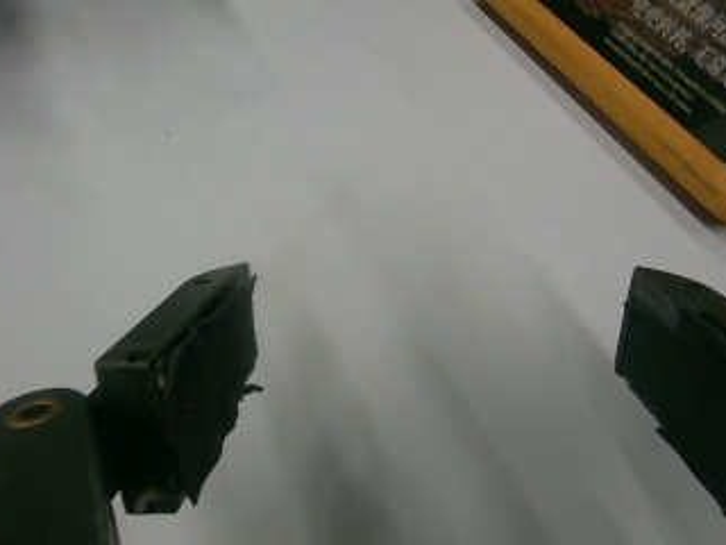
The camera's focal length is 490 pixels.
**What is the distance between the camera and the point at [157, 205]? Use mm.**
Roughly 168 millimeters

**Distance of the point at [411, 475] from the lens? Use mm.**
Roughly 126 millimeters

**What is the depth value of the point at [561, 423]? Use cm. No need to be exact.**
Roughly 13 centimeters

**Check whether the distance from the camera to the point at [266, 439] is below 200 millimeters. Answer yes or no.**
Yes

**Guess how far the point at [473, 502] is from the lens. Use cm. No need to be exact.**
Roughly 12 centimeters

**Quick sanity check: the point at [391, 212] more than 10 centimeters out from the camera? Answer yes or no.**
Yes

